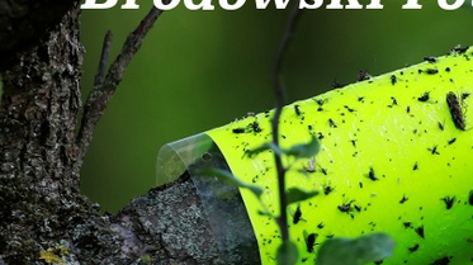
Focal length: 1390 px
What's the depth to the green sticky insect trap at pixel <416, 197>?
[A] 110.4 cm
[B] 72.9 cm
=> [B]
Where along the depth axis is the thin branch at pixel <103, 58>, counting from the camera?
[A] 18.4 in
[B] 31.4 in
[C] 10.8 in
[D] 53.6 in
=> [B]
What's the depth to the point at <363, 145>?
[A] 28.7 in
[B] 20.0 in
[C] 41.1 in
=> [A]
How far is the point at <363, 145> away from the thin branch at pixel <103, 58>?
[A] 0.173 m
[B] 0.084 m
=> [A]
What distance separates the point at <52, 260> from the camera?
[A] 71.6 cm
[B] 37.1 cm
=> [A]
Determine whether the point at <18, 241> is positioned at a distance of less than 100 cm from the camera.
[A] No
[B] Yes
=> [B]
